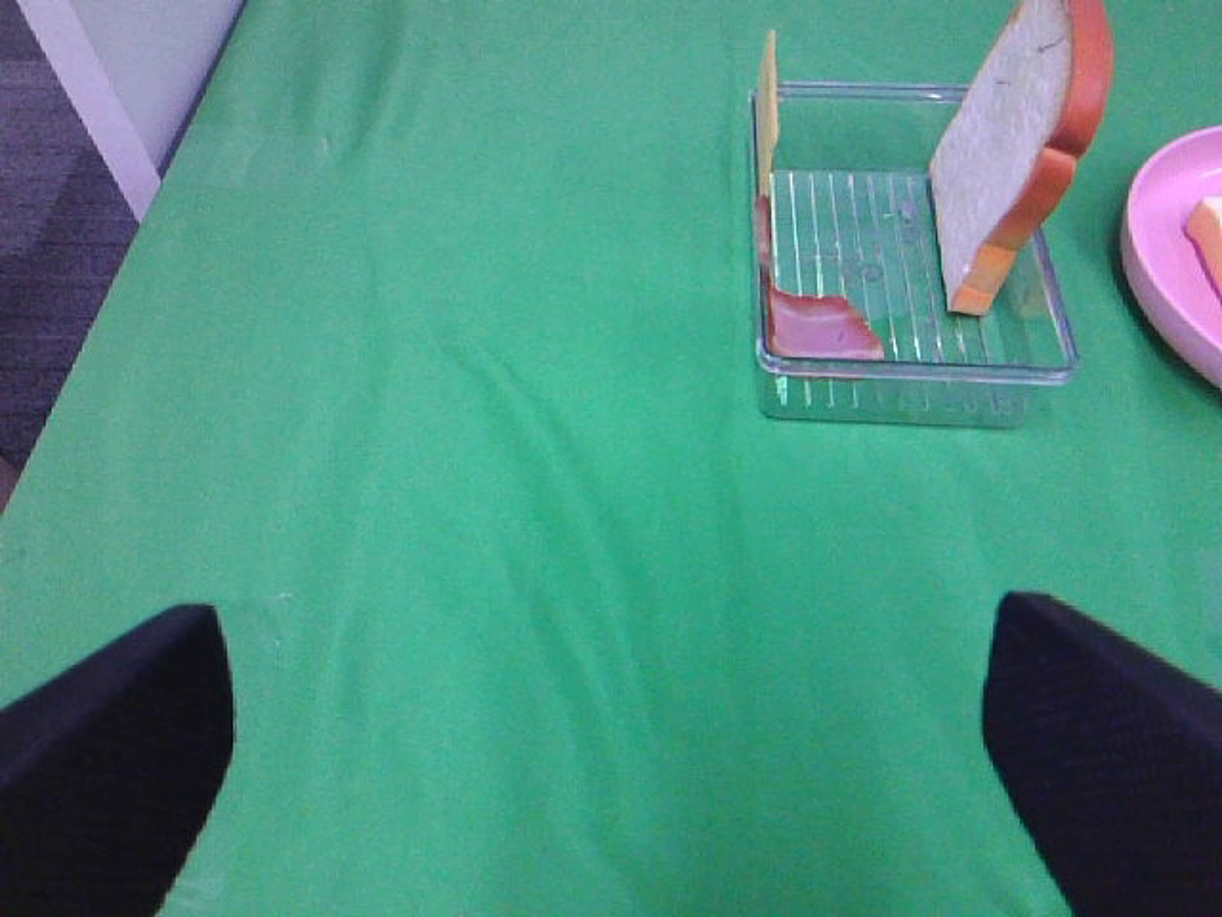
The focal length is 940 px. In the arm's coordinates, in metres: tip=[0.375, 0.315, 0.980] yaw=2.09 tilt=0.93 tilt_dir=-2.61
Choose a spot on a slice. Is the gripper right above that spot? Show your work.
Slice: pixel (1003, 163)
Going straight down, the gripper lands at: (595, 893)
Offset right in the image ≈ 0.183 m
Offset up in the image ≈ 0.294 m
Image right, in the arm's axes = (cos(yaw), sin(yaw)) = (cos(2.09), sin(2.09)) = (-0.496, 0.868)
Image up, in the arm's axes = (-sin(yaw), cos(yaw)) = (-0.868, -0.496)
Move = offset right × image right + offset up × image up = 0.183 × (-0.496, 0.868) + 0.294 × (-0.868, -0.496) = (-0.346, 0.013) m
Goal = tip + move = (0.375, 0.315) + (-0.346, 0.013) = (0.029, 0.328) m
Distance to move = √((-0.346)² + 0.013²) = 0.346 m
Lined up (within 0.02 m)? 0.346 ≥ 0.02, so no
